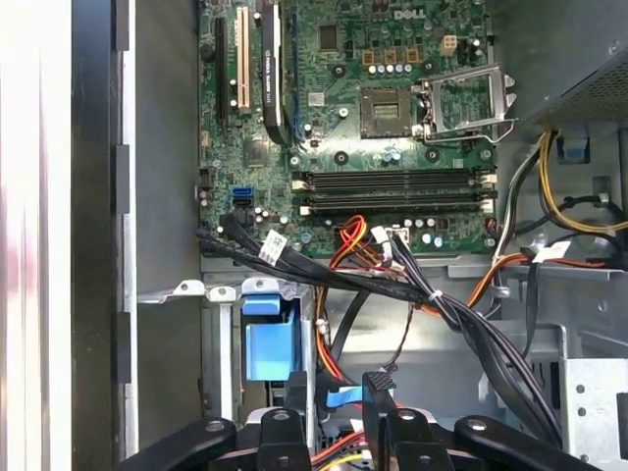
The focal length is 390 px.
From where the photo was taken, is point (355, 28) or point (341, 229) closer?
point (341, 229)

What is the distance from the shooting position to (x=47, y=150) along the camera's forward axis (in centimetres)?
35.6

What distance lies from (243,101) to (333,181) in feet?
0.324

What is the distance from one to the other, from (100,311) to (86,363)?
0.023 m

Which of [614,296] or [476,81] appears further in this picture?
[476,81]

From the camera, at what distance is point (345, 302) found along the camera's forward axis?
0.334m

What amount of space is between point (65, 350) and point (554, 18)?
45.8cm

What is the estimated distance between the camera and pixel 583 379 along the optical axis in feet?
0.554

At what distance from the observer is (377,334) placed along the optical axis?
1.094 ft

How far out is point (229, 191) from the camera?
327mm

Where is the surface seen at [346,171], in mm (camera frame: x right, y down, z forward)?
(29, -56, 316)

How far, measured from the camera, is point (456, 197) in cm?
30.6

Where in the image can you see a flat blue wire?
(338, 396)

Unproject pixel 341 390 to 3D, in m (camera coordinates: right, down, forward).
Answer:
(0.013, 0.065, 0.167)

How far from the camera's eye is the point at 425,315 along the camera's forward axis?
0.332 m

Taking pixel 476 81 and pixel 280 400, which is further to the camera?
pixel 476 81

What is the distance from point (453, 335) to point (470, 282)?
47 mm

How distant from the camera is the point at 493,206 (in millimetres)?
316
